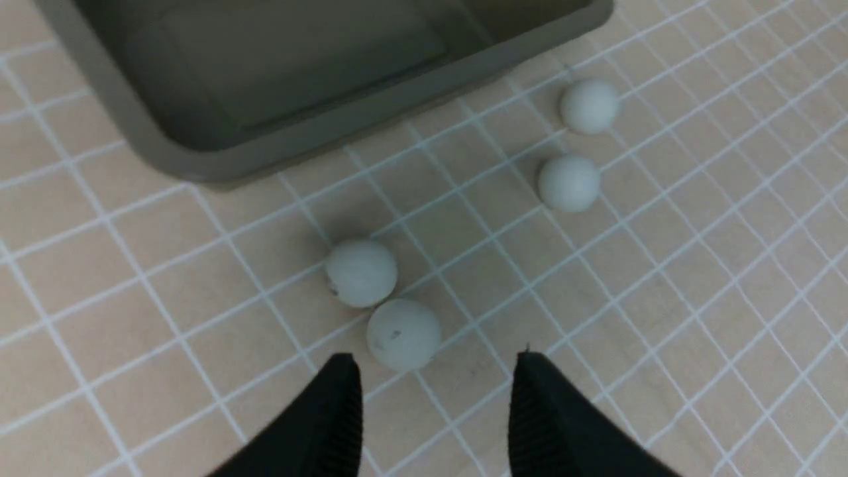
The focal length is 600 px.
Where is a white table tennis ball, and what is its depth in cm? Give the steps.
Location: (405, 330)
Edges: (370, 318), (436, 351)
Apparent size = √((436 − 370)² + (351 − 318)²) = 74 px
True size ≈ 3.9 cm
Distance from the camera = focal length × true size ÷ apparent size = 600 × 3.9 ÷ 74 = 31.6 cm
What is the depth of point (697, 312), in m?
0.416
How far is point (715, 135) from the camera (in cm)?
49.0
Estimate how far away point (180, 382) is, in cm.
30.2
